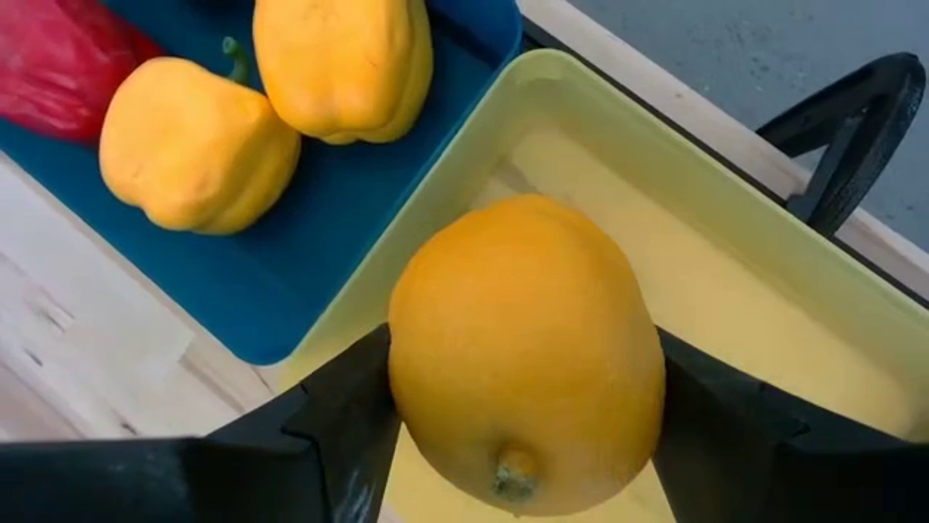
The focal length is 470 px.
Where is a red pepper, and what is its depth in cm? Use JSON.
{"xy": [73, 50], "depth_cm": 21.2}
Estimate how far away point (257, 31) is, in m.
0.201
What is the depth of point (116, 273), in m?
0.283
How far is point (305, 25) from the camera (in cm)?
19.0
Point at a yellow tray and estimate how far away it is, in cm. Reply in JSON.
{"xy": [756, 291], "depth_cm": 23.3}
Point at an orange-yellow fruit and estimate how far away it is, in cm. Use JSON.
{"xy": [527, 361], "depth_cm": 6.8}
